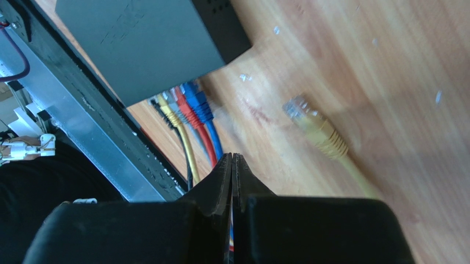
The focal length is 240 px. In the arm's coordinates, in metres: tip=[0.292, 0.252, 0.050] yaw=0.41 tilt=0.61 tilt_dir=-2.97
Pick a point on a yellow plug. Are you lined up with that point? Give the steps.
Yellow plug: at (314, 124)
Going straight down, the gripper lands at: (259, 126)
Error right in the image ≈ 0.038 m
Error up in the image ≈ 0.028 m
Image right, in the arm's axes = (cos(yaw), sin(yaw)) = (cos(0.41), sin(0.41)) = (0.917, 0.399)
Image up, in the arm's axes = (-sin(yaw), cos(yaw)) = (-0.399, 0.917)
Move = error right × image right + error up × image up = 0.038 × (0.917, 0.399) + 0.028 × (-0.399, 0.917) = (0.024, 0.041) m
Target = tip + move = (0.292, 0.252) + (0.024, 0.041) = (0.316, 0.293) m
Distance to move = √(0.024² + 0.041²) = 0.048 m
Lined up (within 0.02 m)? 0.048 ≥ 0.02, so no
